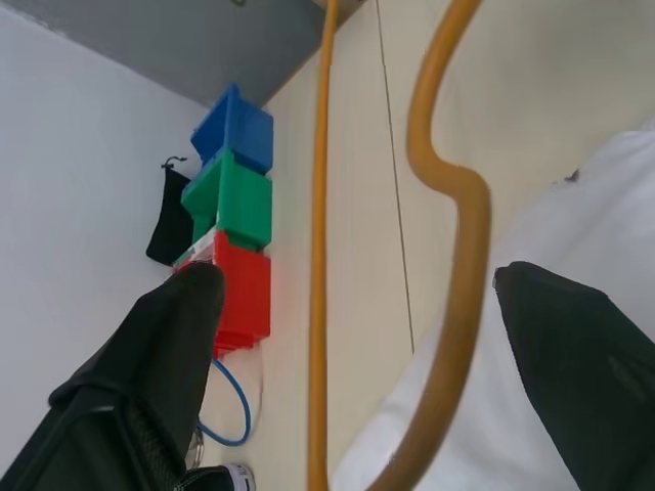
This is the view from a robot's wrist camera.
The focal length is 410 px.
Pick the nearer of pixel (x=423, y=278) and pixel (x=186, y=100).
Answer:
pixel (x=423, y=278)
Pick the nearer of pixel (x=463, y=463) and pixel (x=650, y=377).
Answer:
pixel (x=650, y=377)
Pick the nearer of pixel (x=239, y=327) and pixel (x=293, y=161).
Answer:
pixel (x=239, y=327)
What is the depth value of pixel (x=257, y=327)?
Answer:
roughly 18.2 inches
